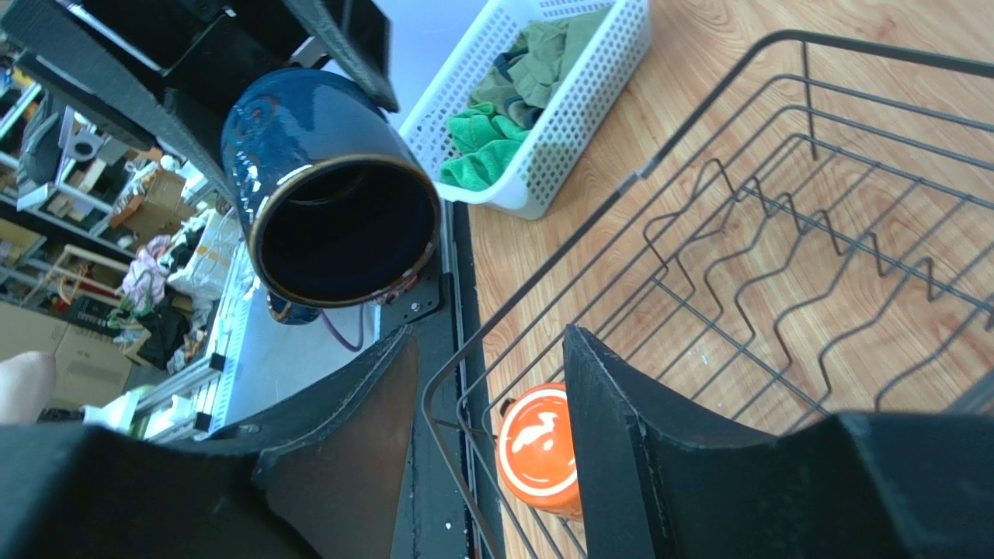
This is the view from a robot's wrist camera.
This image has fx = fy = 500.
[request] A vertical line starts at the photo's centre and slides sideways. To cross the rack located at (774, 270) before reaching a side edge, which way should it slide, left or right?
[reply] right
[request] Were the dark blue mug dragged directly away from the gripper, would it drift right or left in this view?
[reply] left
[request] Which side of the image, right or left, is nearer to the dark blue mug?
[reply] left
